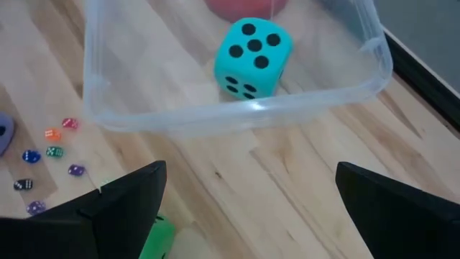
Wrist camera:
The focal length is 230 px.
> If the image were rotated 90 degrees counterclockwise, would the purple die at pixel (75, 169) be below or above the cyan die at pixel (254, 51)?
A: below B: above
A
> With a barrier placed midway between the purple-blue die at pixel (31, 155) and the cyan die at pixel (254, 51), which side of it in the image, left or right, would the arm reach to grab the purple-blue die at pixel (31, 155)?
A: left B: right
A
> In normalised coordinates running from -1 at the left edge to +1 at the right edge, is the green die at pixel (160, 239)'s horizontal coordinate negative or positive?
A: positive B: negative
B
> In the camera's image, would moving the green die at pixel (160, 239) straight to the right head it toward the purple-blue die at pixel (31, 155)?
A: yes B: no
B
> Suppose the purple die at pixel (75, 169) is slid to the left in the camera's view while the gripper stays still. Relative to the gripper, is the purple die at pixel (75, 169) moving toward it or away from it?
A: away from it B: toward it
A
